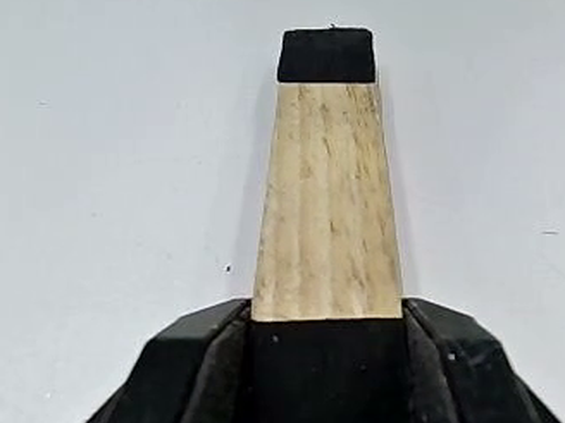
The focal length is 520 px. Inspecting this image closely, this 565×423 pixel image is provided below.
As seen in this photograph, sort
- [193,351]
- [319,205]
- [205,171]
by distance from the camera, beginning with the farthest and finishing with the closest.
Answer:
[205,171], [319,205], [193,351]

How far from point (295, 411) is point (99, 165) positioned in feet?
0.307

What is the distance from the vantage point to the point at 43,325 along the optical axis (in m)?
0.114

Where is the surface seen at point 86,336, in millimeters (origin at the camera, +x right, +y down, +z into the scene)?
(-41, 26, 112)

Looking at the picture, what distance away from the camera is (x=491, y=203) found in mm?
126

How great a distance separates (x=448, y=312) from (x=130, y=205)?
8.8 centimetres

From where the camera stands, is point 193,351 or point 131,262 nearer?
point 193,351

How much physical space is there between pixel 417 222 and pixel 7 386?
94 millimetres

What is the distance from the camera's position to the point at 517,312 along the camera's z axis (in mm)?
105

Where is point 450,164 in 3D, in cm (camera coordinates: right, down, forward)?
(4.4, -1.3, 13.7)

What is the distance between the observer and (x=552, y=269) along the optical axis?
0.110 m

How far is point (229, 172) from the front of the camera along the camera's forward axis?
5.63 inches

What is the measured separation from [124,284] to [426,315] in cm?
7.2

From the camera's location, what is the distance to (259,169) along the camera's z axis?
14.3cm

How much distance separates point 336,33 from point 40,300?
0.102 m

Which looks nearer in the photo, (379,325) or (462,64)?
(379,325)

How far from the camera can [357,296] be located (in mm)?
93

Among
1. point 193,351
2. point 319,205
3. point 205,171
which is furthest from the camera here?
point 205,171

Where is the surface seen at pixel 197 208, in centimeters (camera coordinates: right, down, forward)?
(-2.1, 0.0, 13.5)

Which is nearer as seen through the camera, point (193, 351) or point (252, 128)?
point (193, 351)

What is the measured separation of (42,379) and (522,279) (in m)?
0.102

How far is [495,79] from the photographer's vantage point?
0.524ft

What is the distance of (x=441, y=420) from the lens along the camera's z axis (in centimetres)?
6.1
